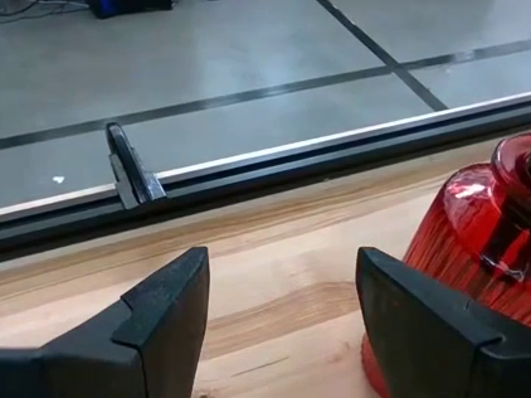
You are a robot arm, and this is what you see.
Measure the sideways offset of the red vase at (511, 276) from the jaws. Tell me briefly.
Answer: 0.059 m to the right, roughly.
How far does the camera sit from the red vase at (511, 276)? Tell me briefly.
Answer: 0.107 m, roughly.
